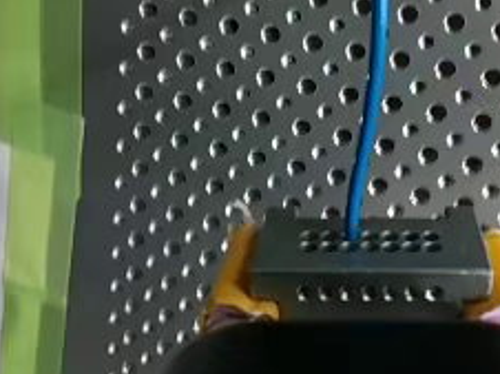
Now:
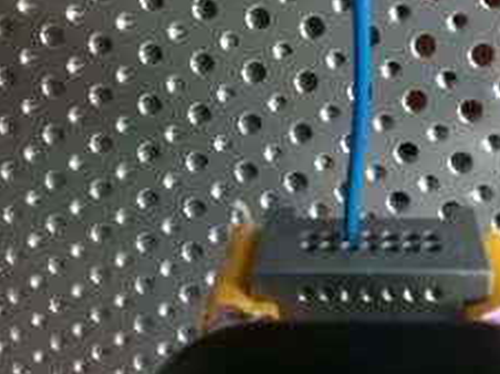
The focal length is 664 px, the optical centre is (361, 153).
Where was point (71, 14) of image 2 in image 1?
[231, 172]
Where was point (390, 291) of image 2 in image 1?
moved
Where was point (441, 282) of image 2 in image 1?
moved
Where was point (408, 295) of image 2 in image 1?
moved
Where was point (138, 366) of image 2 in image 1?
out of view
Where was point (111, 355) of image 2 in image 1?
out of view
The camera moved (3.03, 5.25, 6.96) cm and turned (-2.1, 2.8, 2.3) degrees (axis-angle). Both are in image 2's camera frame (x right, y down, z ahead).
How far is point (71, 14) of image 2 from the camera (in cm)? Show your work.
In image 1: (231, 172)
Lens distortion: small
Corrected for the turn = (231, 172) rotated by (2.1, -2.8, -2.3) degrees = (197, 154)
Disparity in y = 154 - 14 = 140 px
Pixels from centre = 154 - 153 = 1 px
Depth = (focal length * move down - pixels from centre * move ahead) / disparity = (664 * 5.25 - 1 * 6.96) / 140 = (3486 - 6.96) / 140 = 3479.04 / 140 = 24.9 cm
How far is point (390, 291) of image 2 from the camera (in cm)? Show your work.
In image 1: it moved, so can't triangulate
Estimated depth ~ 11.3 cm
